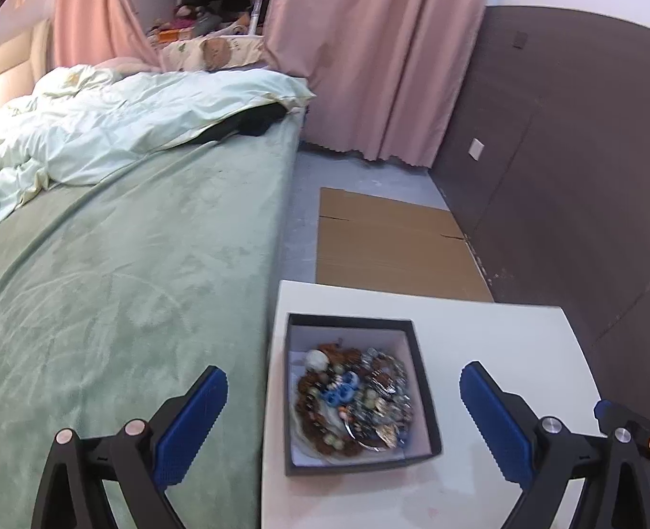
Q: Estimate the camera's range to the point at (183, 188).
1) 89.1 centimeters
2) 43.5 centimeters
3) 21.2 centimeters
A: 2
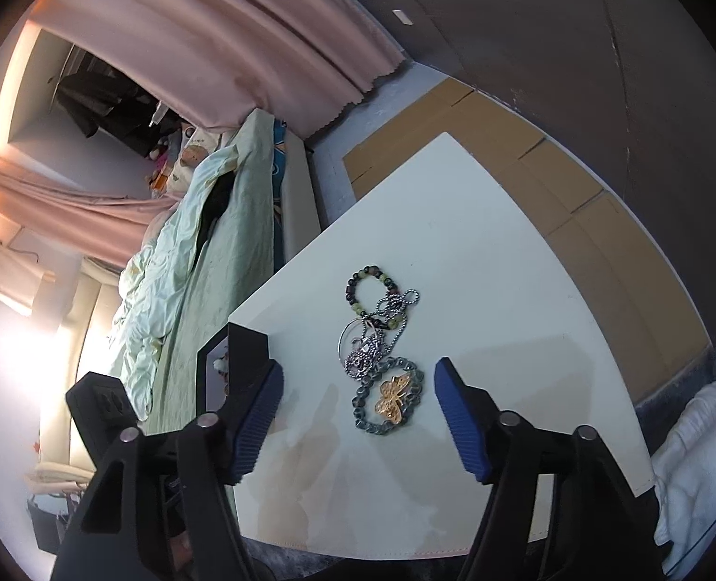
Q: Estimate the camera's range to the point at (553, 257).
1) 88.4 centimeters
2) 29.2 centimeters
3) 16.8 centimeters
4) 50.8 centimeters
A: 3
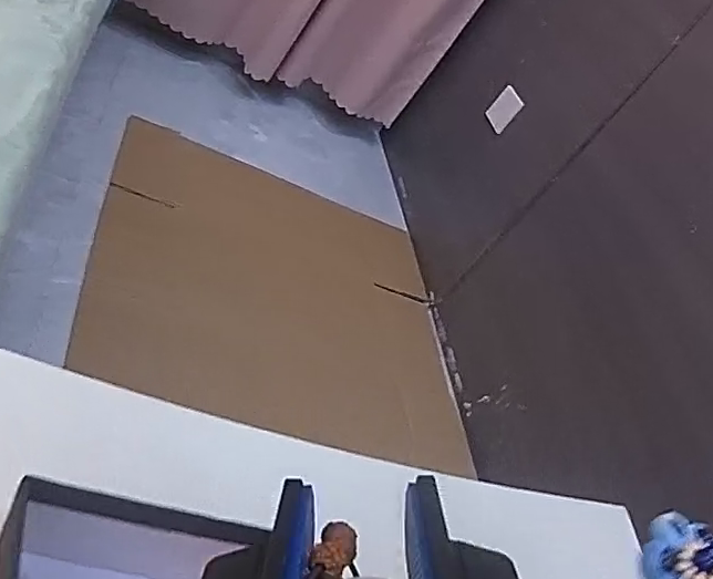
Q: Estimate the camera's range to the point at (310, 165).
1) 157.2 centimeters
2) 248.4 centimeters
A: 1
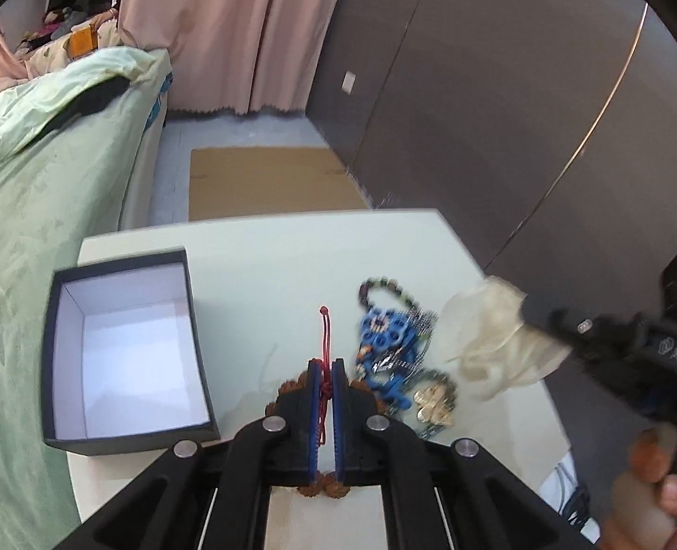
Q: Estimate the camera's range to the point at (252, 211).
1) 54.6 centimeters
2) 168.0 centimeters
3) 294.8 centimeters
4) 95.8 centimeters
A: 4
